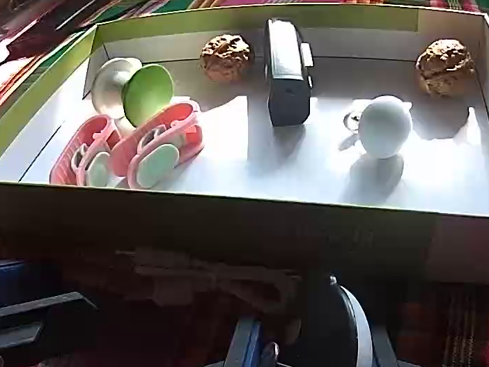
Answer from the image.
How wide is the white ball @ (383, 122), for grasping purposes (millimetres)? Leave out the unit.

21

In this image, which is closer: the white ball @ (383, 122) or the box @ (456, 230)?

box

